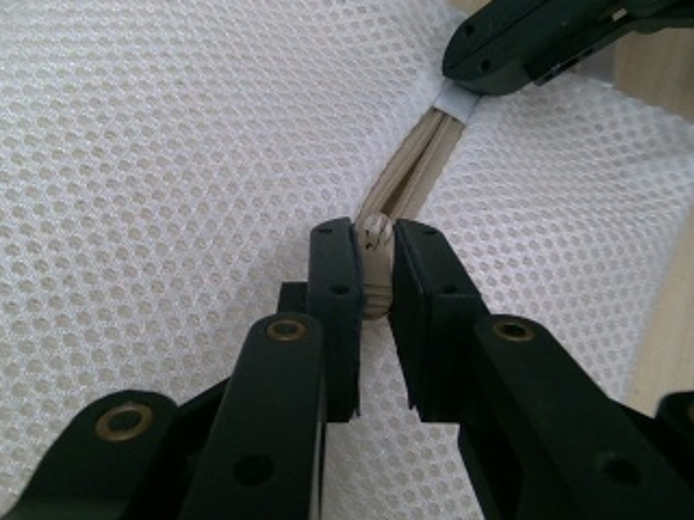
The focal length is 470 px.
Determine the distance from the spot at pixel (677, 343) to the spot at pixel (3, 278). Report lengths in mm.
181
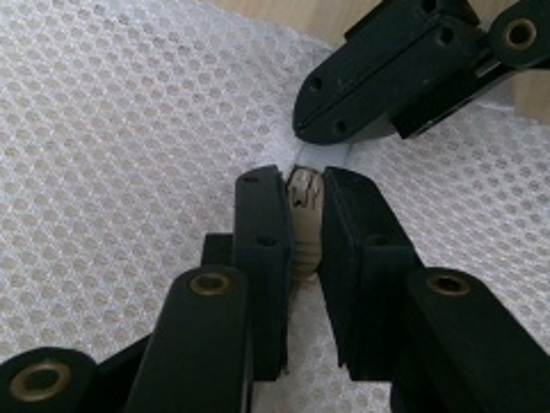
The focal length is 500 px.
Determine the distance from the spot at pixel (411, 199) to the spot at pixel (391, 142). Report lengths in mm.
15
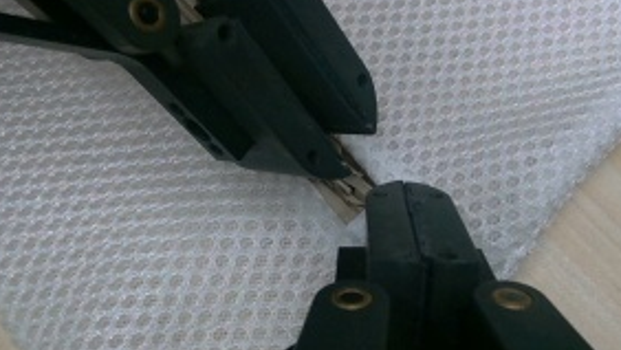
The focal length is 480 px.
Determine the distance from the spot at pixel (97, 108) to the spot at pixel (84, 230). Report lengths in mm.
32
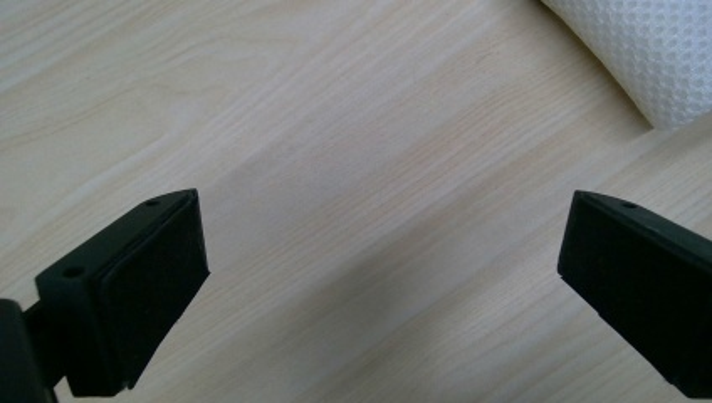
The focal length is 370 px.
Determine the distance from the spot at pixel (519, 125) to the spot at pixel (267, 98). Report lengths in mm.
110
